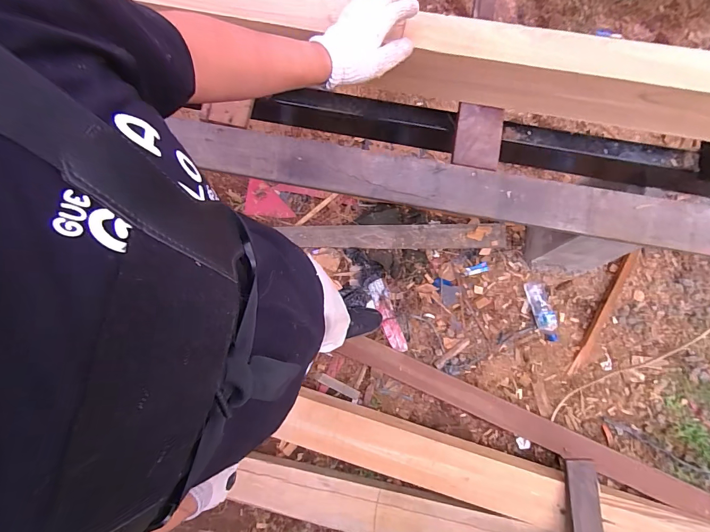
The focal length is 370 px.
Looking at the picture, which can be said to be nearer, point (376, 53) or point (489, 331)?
point (376, 53)

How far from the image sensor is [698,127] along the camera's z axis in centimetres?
68.0

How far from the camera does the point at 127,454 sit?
0.184 m

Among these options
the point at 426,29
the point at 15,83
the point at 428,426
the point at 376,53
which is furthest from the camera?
the point at 428,426

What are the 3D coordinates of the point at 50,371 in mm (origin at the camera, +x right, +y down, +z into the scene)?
(-136, 47, 163)

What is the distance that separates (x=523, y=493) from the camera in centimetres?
118.9

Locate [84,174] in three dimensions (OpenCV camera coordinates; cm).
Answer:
(-12.4, -4.2, 16.7)

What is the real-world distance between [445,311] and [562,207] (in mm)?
763

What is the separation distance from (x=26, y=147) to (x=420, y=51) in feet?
1.988

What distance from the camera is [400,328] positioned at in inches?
54.25

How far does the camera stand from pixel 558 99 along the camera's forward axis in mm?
668

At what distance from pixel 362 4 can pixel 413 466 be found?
124.6cm

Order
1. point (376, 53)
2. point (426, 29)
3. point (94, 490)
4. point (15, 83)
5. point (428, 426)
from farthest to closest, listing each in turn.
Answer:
point (428, 426)
point (426, 29)
point (376, 53)
point (94, 490)
point (15, 83)

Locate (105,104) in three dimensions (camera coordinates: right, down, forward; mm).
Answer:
(-126, -81, 184)

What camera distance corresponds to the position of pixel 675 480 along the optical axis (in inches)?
51.57

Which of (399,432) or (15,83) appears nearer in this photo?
(15,83)

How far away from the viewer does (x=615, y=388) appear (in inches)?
54.94

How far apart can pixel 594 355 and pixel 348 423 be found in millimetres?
993

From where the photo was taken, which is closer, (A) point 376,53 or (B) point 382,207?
(A) point 376,53

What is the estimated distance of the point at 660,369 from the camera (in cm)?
141.7

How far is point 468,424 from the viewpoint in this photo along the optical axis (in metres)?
1.342

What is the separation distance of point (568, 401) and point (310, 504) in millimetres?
1013

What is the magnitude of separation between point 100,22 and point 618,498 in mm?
1696
